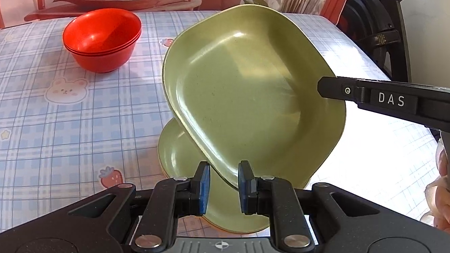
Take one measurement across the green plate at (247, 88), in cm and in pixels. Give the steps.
Actual span ~ 15.2 cm
Opposite edges: (199, 21), (313, 173)
Span in the image = sqrt((313 - 199)**2 + (173 - 21)**2) = 190 px
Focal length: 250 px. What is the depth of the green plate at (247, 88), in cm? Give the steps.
Depth = focal length * actual span / span in the image = 250 * 15.2 / 190 = 20.0 cm
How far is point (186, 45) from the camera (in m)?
0.190
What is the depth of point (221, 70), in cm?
20.7
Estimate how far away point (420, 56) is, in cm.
83.6
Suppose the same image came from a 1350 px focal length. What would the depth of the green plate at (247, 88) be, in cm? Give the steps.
Depth = focal length * actual span / span in the image = 1350 * 15.2 / 190 = 108.0 cm
